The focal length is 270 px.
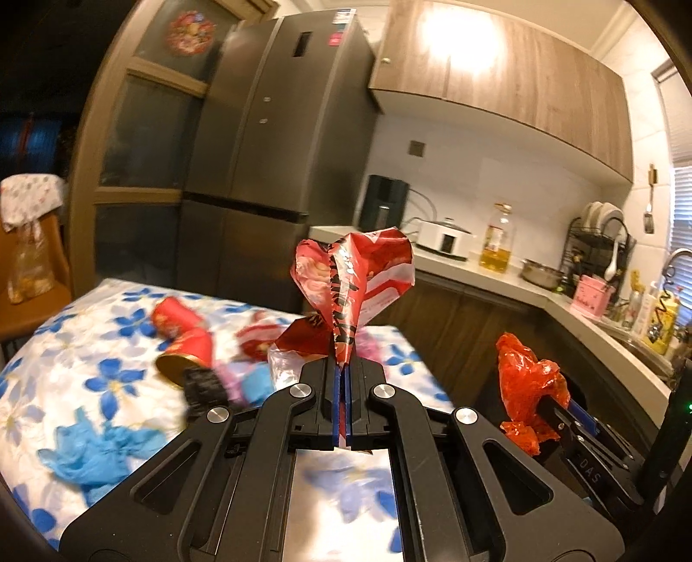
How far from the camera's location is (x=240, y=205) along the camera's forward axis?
3.295ft

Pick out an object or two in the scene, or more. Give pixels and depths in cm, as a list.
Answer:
- red wrapper (353, 277): 13.1 cm

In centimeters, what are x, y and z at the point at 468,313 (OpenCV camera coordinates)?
(47.8, 14.4, 92.2)

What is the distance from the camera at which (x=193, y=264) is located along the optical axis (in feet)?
3.790

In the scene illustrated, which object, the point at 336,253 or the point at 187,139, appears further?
the point at 187,139

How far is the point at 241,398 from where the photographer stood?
0.269 metres

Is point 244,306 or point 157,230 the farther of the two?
point 157,230

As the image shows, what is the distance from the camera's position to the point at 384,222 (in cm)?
123.6

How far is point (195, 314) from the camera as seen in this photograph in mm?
378

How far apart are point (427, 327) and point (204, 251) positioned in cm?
103.3

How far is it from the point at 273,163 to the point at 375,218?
55.3 centimetres

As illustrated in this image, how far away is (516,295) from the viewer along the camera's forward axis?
32.75 inches

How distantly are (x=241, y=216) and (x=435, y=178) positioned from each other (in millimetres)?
1066

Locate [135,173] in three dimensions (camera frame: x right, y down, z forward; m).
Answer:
(-0.972, -0.476, 0.876)

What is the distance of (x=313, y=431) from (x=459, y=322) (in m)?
0.992

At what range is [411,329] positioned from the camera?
100.5cm

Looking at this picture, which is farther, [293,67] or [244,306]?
[293,67]

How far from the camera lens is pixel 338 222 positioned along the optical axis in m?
1.317
